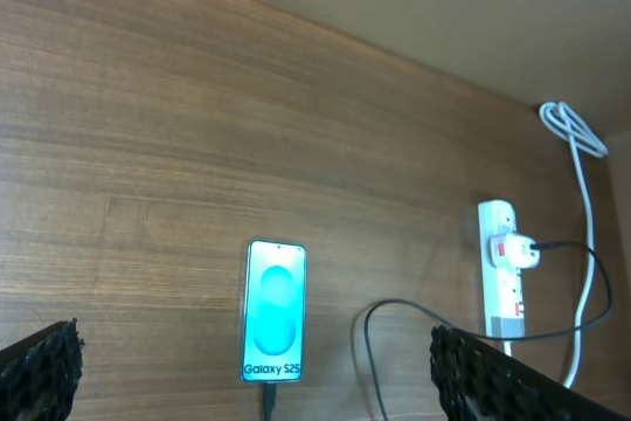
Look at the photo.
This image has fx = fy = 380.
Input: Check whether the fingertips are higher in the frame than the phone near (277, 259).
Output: no
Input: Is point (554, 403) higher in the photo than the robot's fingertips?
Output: no
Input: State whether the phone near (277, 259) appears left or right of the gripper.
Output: right
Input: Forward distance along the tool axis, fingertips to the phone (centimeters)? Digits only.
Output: 28.4
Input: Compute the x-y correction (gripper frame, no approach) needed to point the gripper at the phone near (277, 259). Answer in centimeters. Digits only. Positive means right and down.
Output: [1.5, 16.0]
